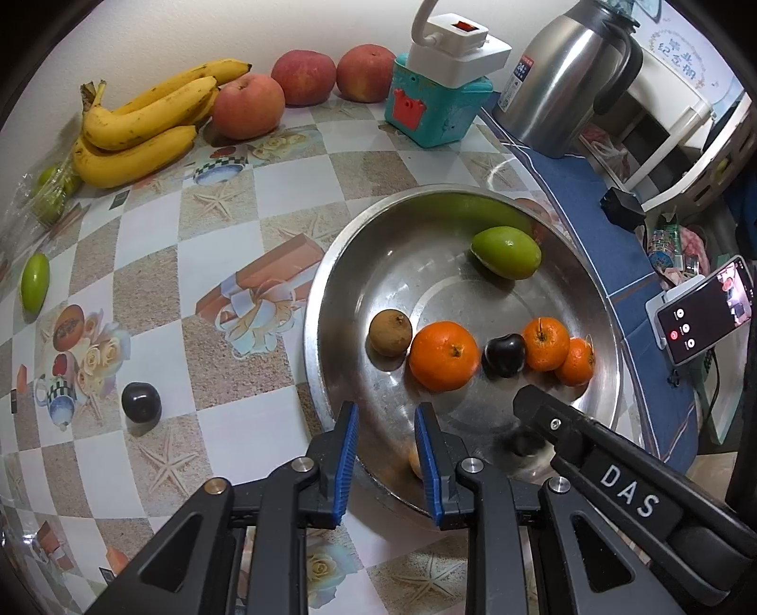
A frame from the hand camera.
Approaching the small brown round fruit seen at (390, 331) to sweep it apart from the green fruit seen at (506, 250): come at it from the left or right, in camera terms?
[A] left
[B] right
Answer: [B]
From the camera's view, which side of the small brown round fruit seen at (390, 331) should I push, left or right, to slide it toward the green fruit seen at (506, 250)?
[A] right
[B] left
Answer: [B]
